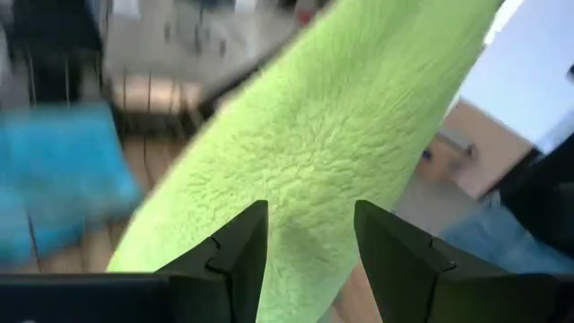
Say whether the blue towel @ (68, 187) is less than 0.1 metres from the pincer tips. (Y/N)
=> N.
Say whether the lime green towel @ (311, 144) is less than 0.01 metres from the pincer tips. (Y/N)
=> N.
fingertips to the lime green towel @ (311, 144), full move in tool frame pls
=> 0.001 metres to the left, then 0.021 metres up, then 0.021 metres forward.
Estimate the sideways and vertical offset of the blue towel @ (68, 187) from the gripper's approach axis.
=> 0.230 metres to the left, then 0.064 metres down.
